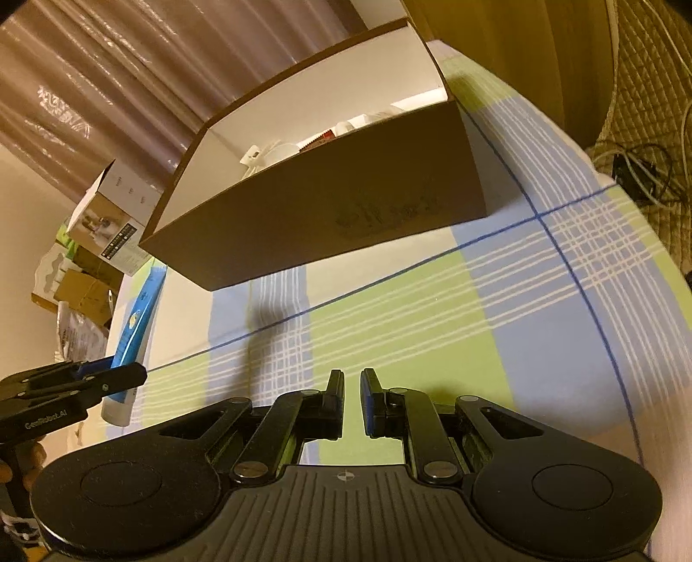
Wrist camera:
depth of point (508,185) about 9.8 in
From the camera's point of view, which is nearer: point (307,210) or point (569,272)? point (569,272)
How far does the camera sit from point (111,139)? about 45.6 in
Camera-to-point (485,459) range? about 2.4 in
Does the gap between the lens and point (96,146) exceed 100 in? nope
In three-dimensional space, how far apart are point (569,272) and point (485,459)? about 7.7 in
Taking depth into account, what's the distance between point (559,278) and point (111,139)? about 72.0 in
Please tell me the depth of point (559,278) as seen from the camera. about 7.8 in
